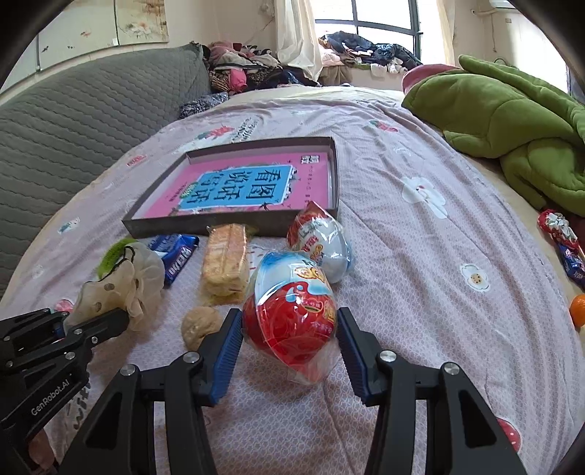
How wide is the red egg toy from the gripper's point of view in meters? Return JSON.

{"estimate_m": 0.044}

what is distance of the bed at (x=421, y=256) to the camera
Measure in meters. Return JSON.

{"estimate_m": 0.185}

